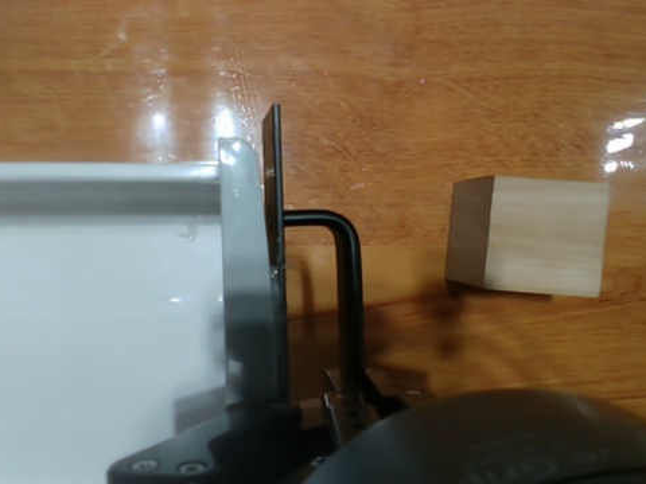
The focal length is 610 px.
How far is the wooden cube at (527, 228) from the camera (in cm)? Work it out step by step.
Real span ≈ 5.7 cm
Endpoints: (523, 290), (531, 179)
Apparent span = √((531 - 523)² + (290 - 179)²) = 111 px
Distance = focal length · real span / apparent span = 610 · 5.7 / 111 = 31.3 cm
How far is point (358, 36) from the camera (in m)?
0.36
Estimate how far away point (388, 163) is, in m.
0.36
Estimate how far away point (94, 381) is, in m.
0.26
